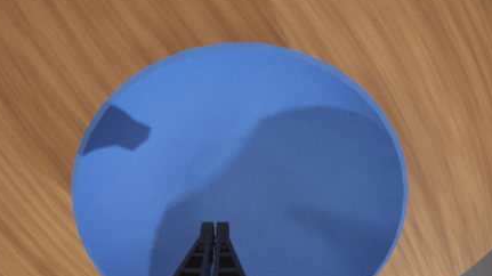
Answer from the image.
* **tool-frame up/down offset to the bowl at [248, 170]:** 2 cm up
* **required TCP move to reach the spot at [465, 32]:** 17 cm right / 11 cm up / 4 cm forward
* **gripper lateral delta to the bowl:** 2 cm right
* **offset from gripper axis to the spot at [284, 86]:** 4 cm right / 7 cm up
